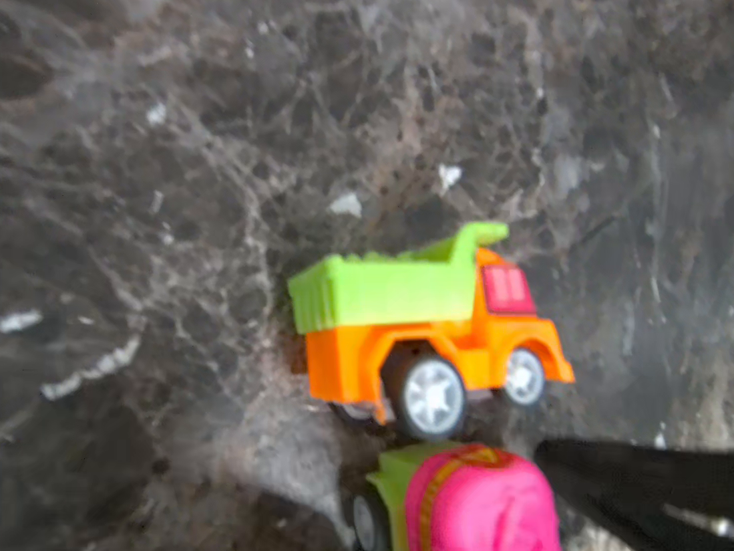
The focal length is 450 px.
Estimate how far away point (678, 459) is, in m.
0.091
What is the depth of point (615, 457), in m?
0.099
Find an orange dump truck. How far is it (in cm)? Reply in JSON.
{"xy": [421, 327], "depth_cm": 7.8}
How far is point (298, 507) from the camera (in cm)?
9.7
